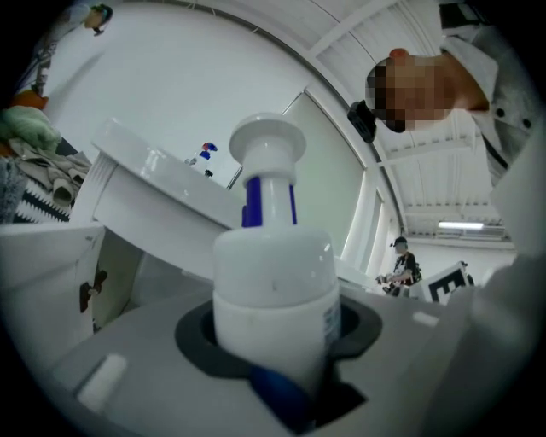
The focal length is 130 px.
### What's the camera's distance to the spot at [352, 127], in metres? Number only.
1.342

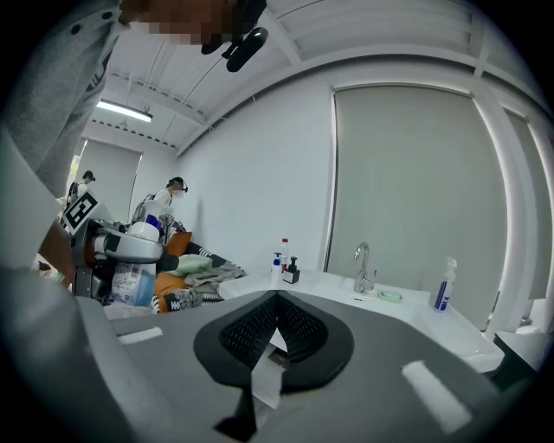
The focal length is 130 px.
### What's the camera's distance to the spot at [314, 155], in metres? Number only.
0.842

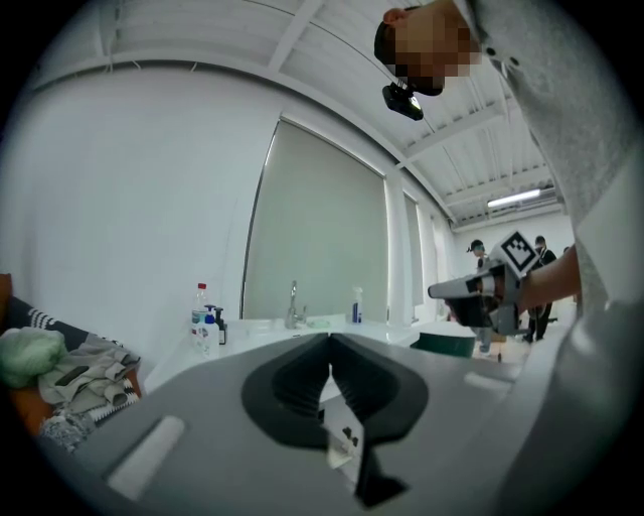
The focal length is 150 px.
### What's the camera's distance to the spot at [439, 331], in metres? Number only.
0.860

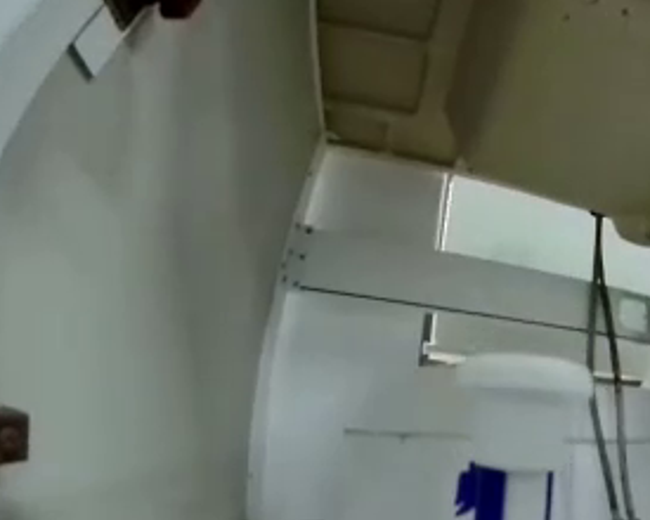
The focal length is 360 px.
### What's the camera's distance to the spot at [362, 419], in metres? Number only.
0.464

